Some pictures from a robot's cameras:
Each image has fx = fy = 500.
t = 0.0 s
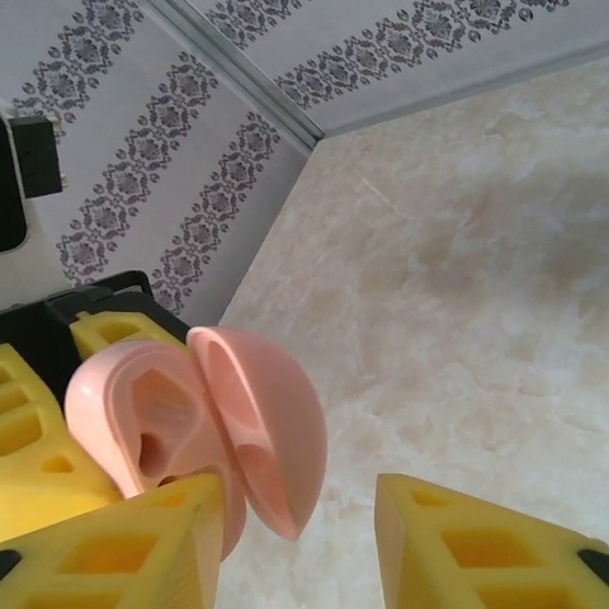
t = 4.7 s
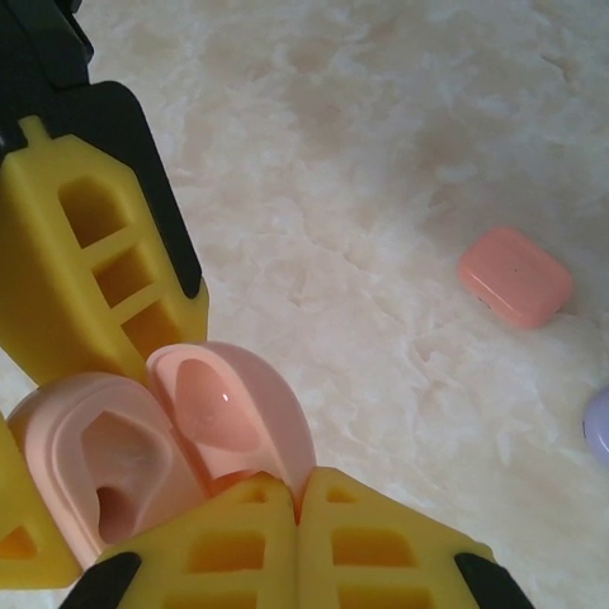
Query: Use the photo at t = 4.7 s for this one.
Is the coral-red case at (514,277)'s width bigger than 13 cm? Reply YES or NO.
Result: NO
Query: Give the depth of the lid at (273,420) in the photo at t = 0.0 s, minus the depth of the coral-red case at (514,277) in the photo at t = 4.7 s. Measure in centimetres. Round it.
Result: -19 cm
